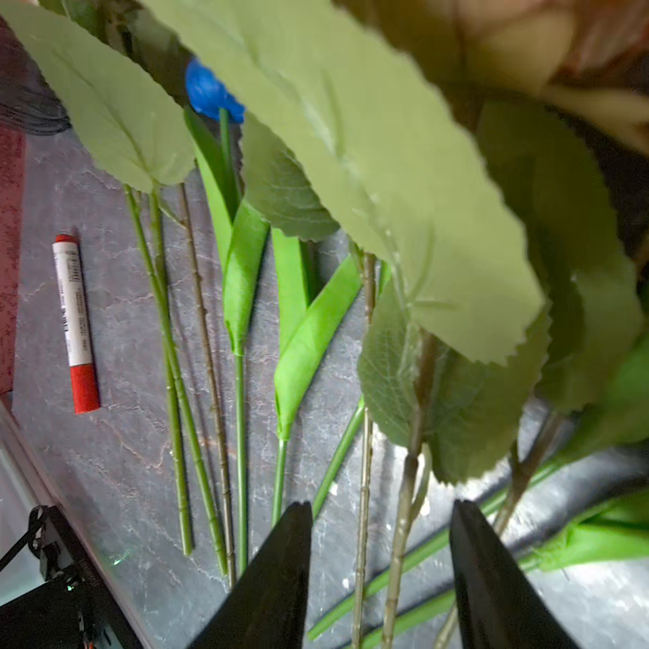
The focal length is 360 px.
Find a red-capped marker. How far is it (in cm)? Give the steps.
Pixel: (66, 246)
Edge pixels: (64, 234), (88, 411)
Span in the image = √((88 - 64)² + (411 - 234)²) = 179 px
True span ≈ 14.4 cm
Distance = focal length × true span / span in the image = 360 × 14.4 / 179 = 29.0 cm
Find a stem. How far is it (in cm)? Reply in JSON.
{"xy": [427, 361], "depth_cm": 9.0}
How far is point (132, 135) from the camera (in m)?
0.20
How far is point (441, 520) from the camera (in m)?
0.15
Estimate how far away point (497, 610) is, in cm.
6.1
